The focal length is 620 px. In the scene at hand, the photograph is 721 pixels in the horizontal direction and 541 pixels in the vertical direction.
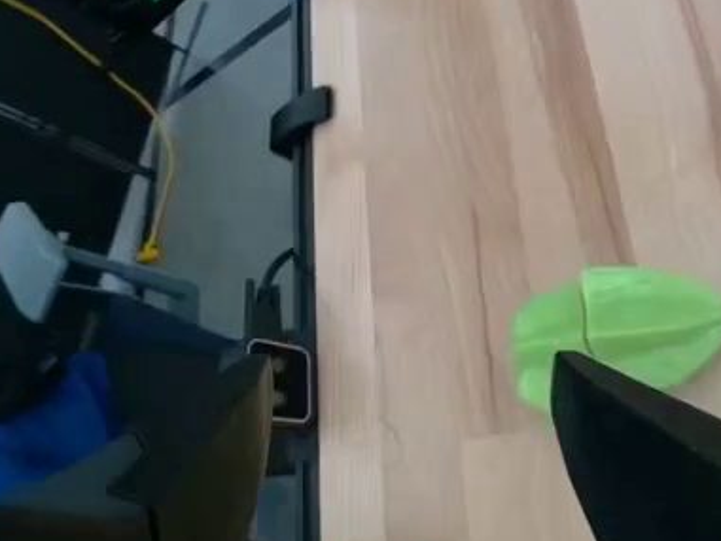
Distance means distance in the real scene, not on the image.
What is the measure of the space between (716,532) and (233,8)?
8.213 feet

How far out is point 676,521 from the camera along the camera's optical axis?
0.232 ft

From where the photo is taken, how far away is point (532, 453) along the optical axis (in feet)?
0.86

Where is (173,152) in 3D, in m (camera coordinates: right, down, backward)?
(-0.715, -0.451, -2.323)

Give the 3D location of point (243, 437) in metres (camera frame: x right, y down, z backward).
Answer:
(-0.016, 0.023, -0.085)

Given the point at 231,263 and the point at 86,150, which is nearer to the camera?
the point at 231,263

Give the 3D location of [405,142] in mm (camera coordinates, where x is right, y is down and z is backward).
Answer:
(26, -75, -361)

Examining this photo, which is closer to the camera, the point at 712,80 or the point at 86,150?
the point at 712,80

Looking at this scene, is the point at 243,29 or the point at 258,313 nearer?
the point at 258,313

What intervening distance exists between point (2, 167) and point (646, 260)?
219.5 cm

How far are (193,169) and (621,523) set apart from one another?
7.290ft

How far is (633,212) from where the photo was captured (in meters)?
0.26

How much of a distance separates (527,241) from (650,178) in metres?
0.06

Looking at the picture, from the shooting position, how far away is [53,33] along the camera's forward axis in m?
2.12

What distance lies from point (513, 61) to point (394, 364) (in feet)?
0.56

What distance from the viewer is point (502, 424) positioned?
0.899ft

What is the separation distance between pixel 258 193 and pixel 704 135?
169.1 centimetres

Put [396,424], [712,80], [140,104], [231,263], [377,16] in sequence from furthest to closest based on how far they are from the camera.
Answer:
[140,104] > [231,263] > [377,16] > [396,424] > [712,80]

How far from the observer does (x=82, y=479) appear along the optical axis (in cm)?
6.2

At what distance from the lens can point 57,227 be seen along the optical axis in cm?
212.8

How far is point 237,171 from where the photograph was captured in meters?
1.98

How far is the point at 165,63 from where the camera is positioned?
2.45 meters

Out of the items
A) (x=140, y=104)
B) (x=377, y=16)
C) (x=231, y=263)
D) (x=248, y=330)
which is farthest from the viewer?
(x=140, y=104)
